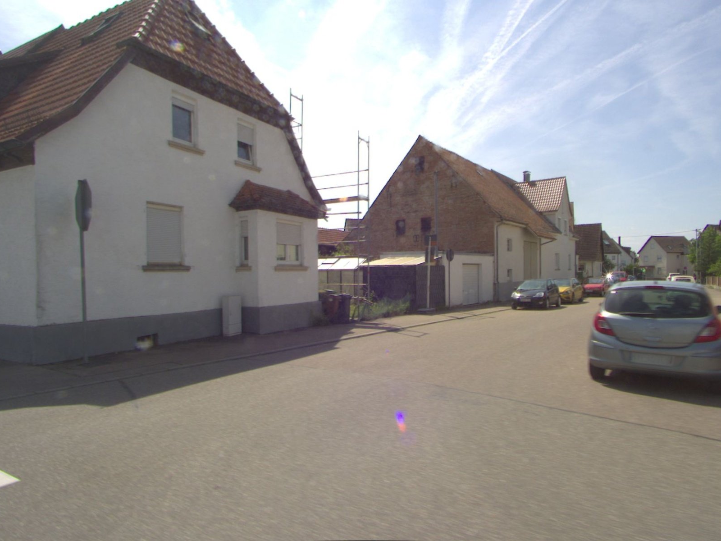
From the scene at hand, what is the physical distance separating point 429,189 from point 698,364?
23747 mm

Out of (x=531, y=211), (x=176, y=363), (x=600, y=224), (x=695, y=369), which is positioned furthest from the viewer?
(x=600, y=224)

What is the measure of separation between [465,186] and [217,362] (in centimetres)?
2180

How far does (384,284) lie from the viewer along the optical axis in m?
19.5

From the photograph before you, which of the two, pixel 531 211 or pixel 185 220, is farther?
pixel 531 211

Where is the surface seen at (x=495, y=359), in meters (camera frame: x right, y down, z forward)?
(2.48, 1.59, 8.10)

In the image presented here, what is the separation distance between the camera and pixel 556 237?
37.3 metres

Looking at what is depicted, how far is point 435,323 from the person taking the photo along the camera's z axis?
15.4 meters

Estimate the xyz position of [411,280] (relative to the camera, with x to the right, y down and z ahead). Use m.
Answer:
(2.18, 0.39, 18.85)

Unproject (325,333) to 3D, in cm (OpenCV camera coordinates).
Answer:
(-97, 168, 1223)

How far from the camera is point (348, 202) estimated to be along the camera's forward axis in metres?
16.4

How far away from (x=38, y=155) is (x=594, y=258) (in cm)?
6814

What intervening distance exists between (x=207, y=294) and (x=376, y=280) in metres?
9.60

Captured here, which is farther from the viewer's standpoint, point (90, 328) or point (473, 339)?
point (473, 339)

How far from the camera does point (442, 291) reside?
20555mm

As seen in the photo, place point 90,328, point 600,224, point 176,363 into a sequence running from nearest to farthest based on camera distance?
point 176,363
point 90,328
point 600,224

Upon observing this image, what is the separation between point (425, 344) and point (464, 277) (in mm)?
13684

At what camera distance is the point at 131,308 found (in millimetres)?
9522

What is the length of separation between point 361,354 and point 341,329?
4063 millimetres

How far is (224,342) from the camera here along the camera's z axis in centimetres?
1063

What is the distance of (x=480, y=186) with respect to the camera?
96.7ft

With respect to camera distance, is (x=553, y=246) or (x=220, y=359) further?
(x=553, y=246)

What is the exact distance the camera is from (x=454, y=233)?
27496mm
